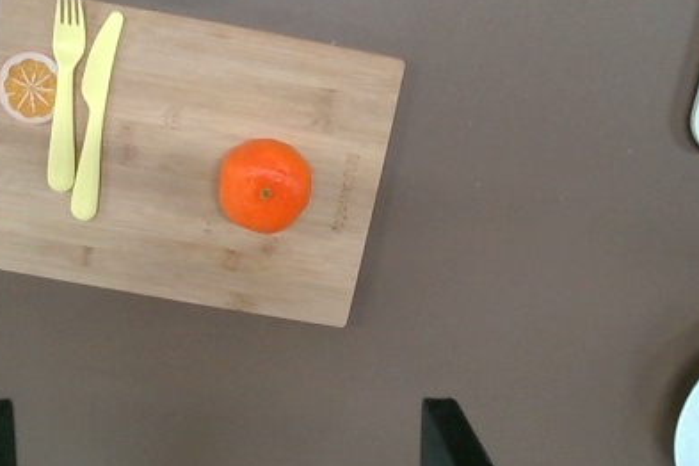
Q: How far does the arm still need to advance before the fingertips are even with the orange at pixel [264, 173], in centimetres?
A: 36.3 centimetres.
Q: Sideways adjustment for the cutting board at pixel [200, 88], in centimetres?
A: 4.3 centimetres to the left.
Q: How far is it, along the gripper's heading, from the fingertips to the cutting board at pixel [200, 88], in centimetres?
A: 41.1 centimetres.
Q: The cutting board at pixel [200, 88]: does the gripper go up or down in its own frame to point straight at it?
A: Up.
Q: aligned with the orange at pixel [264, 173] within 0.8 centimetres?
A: Nope.
